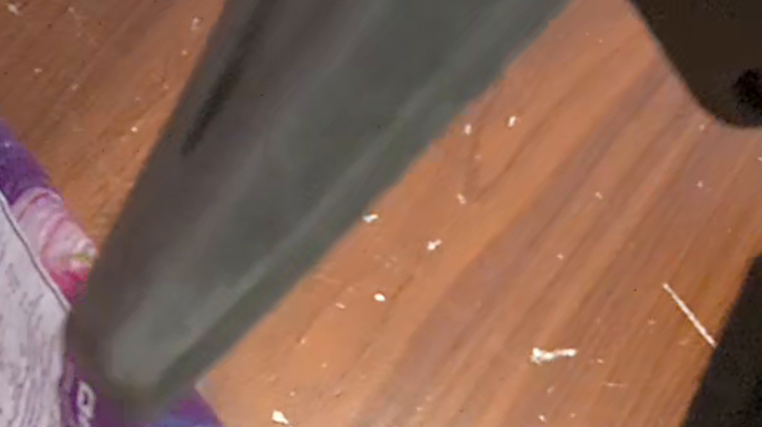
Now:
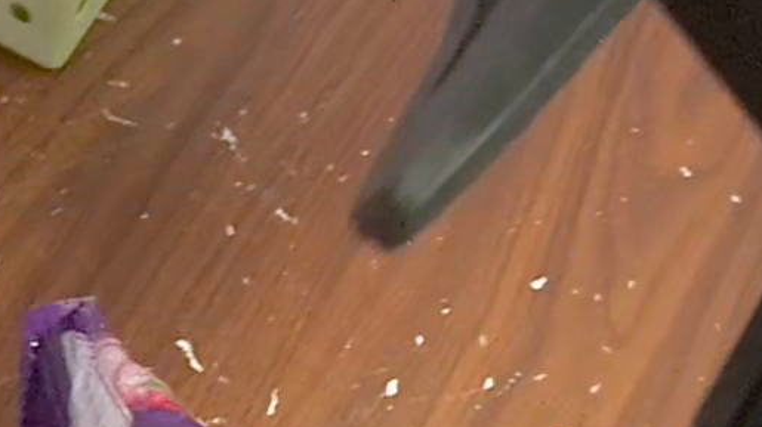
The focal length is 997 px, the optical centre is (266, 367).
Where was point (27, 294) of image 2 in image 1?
out of view
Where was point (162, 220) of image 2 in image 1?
out of view
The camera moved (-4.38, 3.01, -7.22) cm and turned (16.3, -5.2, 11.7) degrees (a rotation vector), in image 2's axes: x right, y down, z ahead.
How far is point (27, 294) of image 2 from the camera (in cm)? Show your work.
In image 1: out of view, so can't triangulate
Depth by eye ≈ 33.0 cm
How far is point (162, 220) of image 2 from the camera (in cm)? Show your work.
In image 1: out of view, so can't triangulate
Depth by eye ≈ 35.4 cm
